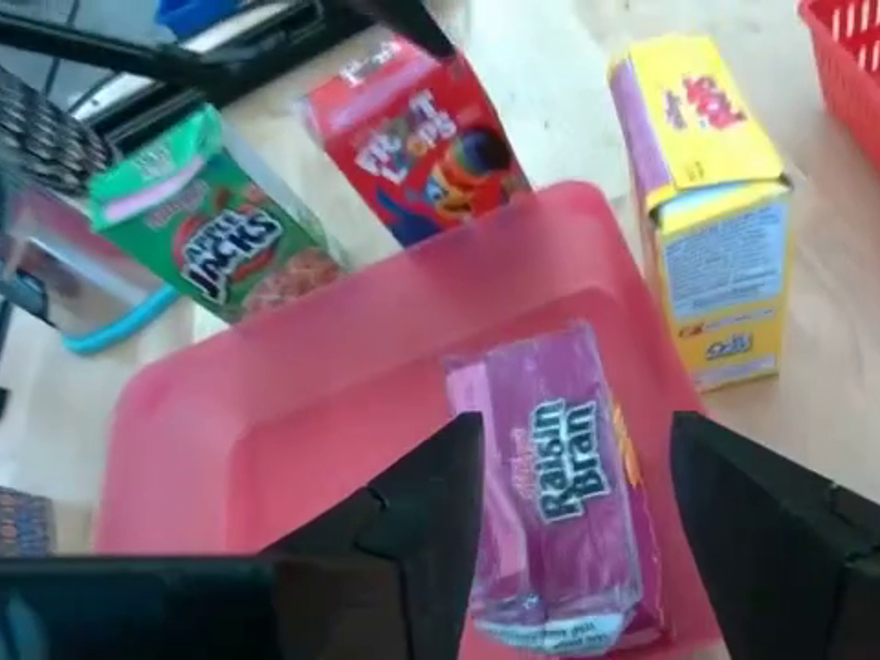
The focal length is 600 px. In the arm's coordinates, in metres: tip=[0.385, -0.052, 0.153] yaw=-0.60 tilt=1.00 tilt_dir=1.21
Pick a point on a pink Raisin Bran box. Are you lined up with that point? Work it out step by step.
Pink Raisin Bran box: at (565, 594)
Where the gripper would land if lowered straight down: (614, 492)
Error right in the image ≈ -0.013 m
Error up in the image ≈ -0.021 m
Image right, in the arm's axes = (cos(yaw), sin(yaw)) = (cos(-0.60), sin(-0.60)) = (0.825, -0.565)
Image up, in the arm's axes = (-sin(yaw), cos(yaw)) = (0.565, 0.825)
Move = error right × image right + error up × image up = -0.013 × (0.825, -0.565) + (-0.021) × (0.565, 0.825) = (-0.023, -0.010) m
New position = tip + move = (0.385, -0.052) + (-0.023, -0.010) = (0.362, -0.062) m
Distance to move = √((-0.023)² + (-0.010)²) = 0.025 m
Lined up (within 0.02 m)? 0.025 ≥ 0.02, so no
